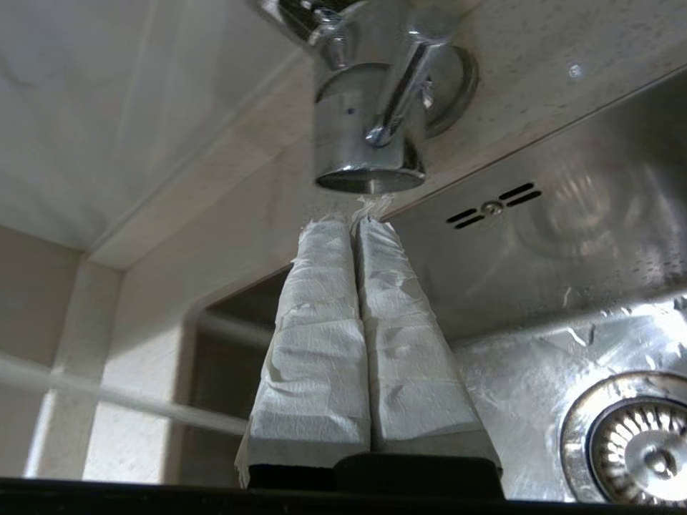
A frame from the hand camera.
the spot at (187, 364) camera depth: 14 inches.
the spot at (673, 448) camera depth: 12 inches.
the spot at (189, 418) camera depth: 13 inches.
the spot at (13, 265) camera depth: 17 inches.
